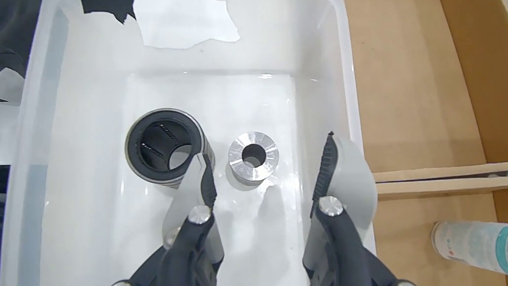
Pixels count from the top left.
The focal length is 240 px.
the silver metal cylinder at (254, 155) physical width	3.9 centimeters
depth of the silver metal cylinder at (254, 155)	19.4 centimeters
